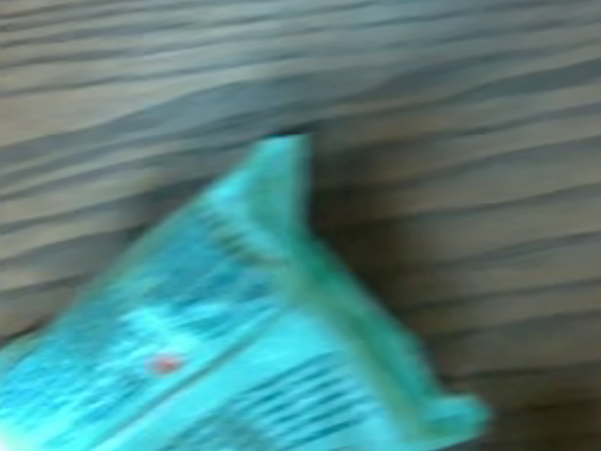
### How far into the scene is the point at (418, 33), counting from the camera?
The camera is 15.0 cm from the point at (418, 33).

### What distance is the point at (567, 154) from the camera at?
That's 15.3 cm.

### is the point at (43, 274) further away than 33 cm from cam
No.

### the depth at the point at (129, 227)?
Roughly 16.2 cm.

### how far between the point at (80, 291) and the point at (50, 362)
Best guess: 2.5 cm.

